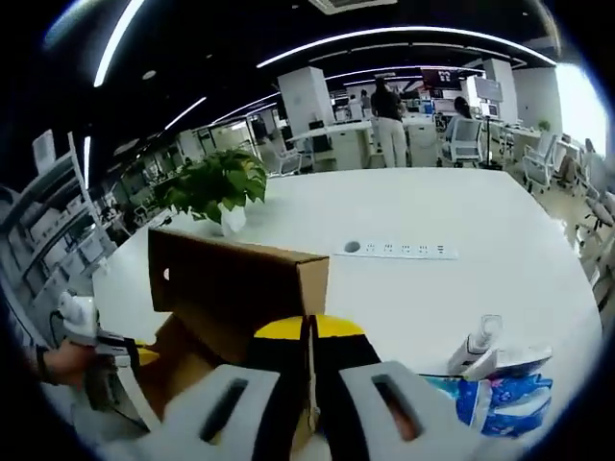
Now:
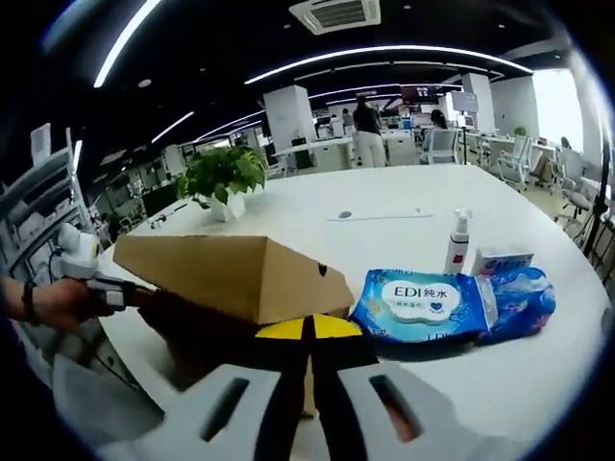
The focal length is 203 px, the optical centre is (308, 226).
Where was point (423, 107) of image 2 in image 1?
[445, 92]
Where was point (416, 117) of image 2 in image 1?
[438, 103]
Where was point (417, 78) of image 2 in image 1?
[438, 60]
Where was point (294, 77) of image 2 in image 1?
[308, 58]
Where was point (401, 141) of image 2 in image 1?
[422, 128]
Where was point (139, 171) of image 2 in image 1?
[155, 157]
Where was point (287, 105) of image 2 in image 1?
[303, 87]
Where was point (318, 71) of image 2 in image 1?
[334, 52]
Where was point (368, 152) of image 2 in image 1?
[388, 139]
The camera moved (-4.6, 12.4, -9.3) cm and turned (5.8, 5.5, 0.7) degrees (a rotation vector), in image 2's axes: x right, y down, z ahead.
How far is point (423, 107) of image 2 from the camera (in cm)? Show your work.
In image 1: (445, 92)
Lens distortion: too large to triangulate
Depth by eye ≈ 232.4 cm
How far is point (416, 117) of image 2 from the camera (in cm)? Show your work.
In image 1: (438, 103)
Lens distortion: too large to triangulate
Depth by eye ≈ 240.6 cm
